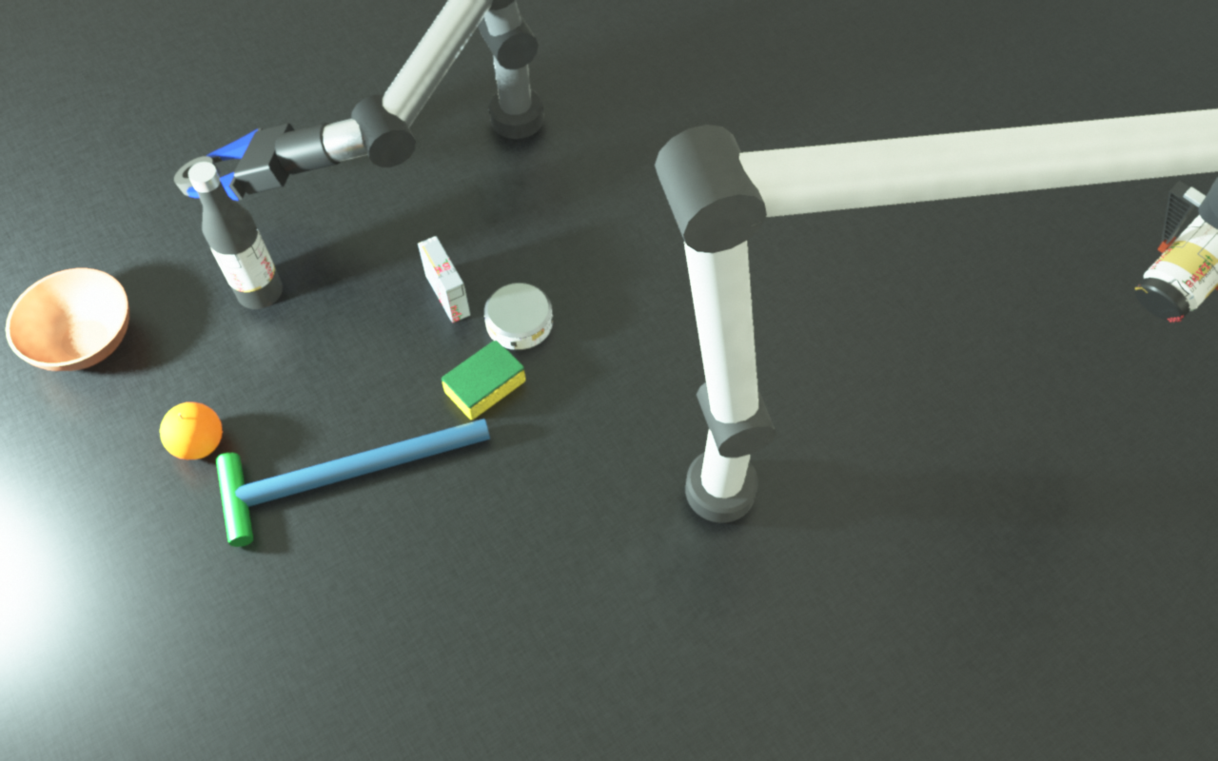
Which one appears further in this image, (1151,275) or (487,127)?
(487,127)

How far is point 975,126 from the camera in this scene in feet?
5.13

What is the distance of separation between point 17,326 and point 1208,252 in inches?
53.87

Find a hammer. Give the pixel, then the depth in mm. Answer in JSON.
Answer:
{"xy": [326, 474], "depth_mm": 1255}

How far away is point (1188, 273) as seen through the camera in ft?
3.55

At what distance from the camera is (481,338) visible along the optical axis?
137.9cm

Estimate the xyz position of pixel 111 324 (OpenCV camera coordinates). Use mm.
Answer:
(-641, -72, 1385)

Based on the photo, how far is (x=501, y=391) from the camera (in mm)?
1319

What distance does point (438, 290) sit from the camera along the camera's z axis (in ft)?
4.55

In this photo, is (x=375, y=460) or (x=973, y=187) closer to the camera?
(x=973, y=187)

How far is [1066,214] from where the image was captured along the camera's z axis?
148.0 cm

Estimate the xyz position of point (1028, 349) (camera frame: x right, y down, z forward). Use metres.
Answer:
(0.534, -0.039, 1.368)

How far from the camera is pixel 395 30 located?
167.0 centimetres

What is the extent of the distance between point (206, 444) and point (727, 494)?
610 mm

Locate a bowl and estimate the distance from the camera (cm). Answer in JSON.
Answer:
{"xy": [68, 320], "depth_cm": 138.9}

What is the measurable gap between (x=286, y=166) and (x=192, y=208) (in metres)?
0.24

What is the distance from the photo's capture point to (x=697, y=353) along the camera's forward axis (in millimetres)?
1367

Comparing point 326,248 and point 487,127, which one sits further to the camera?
point 487,127

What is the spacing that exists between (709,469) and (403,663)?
39.4 centimetres
